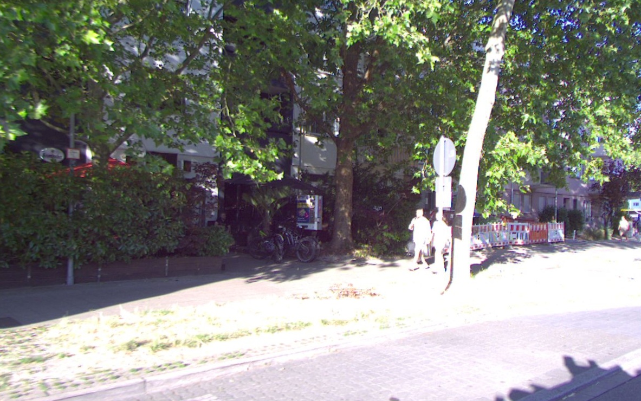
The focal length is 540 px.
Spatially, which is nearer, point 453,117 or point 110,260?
point 110,260

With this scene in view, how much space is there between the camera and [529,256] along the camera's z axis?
19.1 metres

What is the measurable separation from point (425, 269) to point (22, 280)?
9366 mm

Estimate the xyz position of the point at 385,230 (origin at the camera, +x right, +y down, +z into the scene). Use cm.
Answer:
(200, 90, 1672)

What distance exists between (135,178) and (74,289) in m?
2.64

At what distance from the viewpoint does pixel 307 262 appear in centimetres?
1554

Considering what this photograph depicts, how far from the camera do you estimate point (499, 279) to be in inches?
413

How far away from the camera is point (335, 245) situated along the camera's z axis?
17.9 meters

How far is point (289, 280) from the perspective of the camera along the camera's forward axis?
11647mm

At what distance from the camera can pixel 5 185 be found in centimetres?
912

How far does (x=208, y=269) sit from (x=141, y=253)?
6.09ft

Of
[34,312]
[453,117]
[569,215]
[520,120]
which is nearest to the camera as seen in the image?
[34,312]

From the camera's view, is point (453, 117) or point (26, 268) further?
point (453, 117)

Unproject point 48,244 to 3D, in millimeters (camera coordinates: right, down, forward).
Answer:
(-4996, 780, 9679)

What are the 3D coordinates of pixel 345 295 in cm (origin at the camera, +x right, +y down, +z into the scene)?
(40, 152, 891)

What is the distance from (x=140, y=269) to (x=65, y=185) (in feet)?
8.04

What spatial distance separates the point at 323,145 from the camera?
79.1ft

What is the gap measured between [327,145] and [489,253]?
27.8 feet

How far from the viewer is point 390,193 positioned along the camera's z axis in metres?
18.4

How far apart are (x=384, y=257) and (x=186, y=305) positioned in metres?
9.75

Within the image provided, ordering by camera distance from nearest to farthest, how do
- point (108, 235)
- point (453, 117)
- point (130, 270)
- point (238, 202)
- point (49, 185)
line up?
point (49, 185) < point (108, 235) < point (130, 270) < point (453, 117) < point (238, 202)

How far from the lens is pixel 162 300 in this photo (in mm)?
8615

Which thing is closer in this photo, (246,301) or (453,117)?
(246,301)
